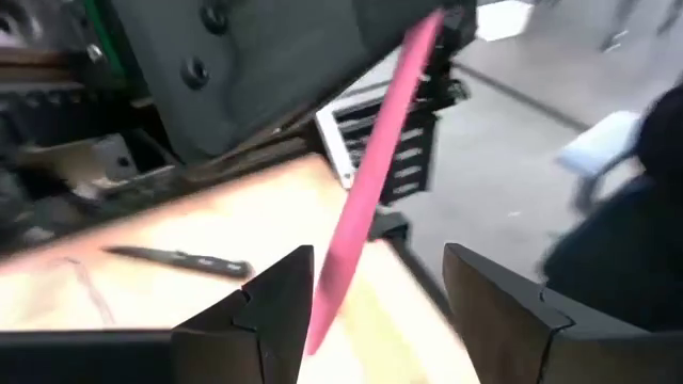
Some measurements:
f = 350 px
Operator: If you want to line up with the black-handled steel knife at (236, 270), is it a left or a right move?
Robot: Left.
Operator: I'd like the distance from the camera to the pink handle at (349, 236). No need to be exact. Say it as you would aloud.
Robot: Four inches.
Operator: Looking at the wrist camera feed, what's the up/down separation between the black-handled steel knife and the gripper's pointing line? No need to be exact. Say it as you would aloud.
Robot: Six inches down.
Operator: To aim at the pink handle, must I shift up or down in what my camera sees?
Robot: Up.
Operator: Along the approach direction, how far is the black-handled steel knife past the fingertips? No need to be exact. Say it as you would aloud.
Robot: Ten inches.
